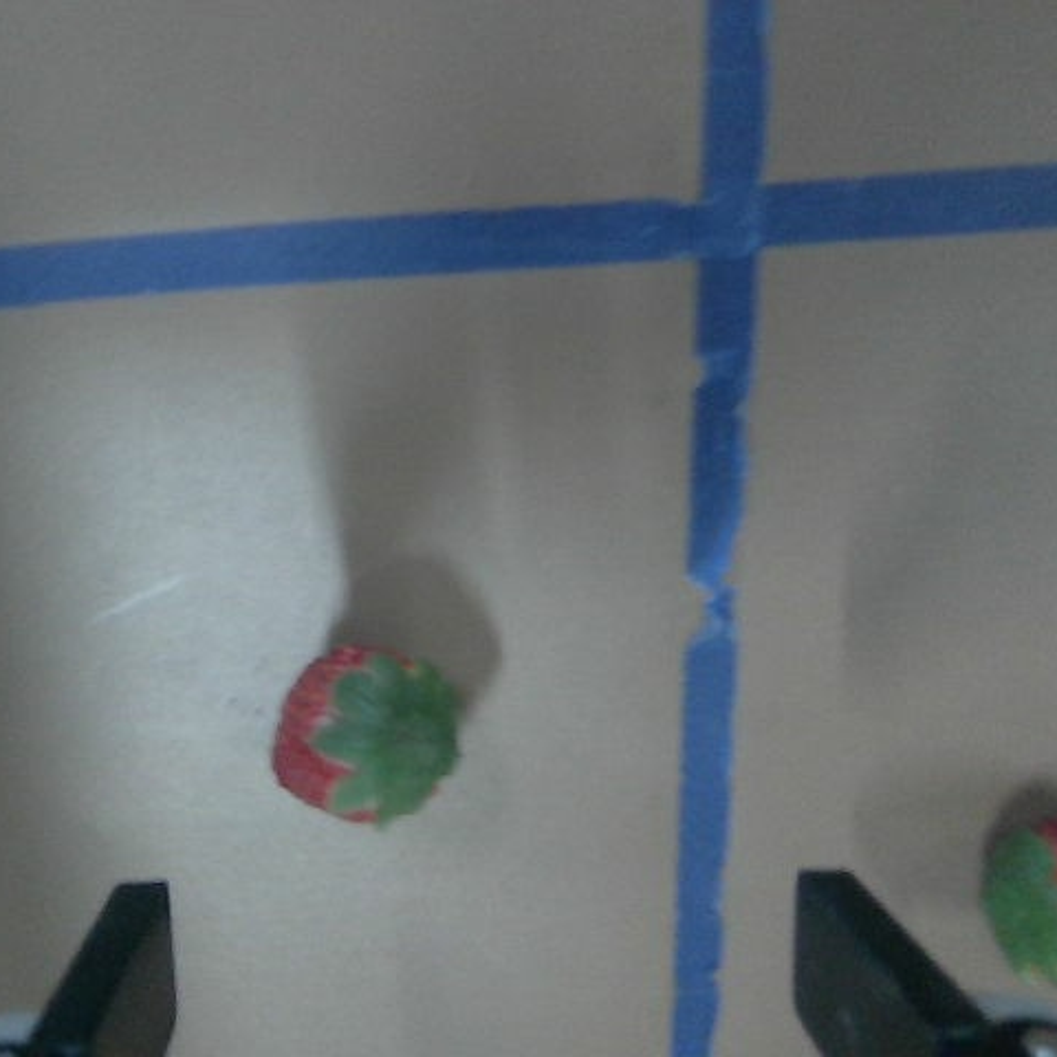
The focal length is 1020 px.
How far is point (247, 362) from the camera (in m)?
0.18
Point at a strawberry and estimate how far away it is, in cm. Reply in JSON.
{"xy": [364, 743], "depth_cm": 16.7}
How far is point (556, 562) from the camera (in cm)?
18.5
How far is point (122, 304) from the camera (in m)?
0.18
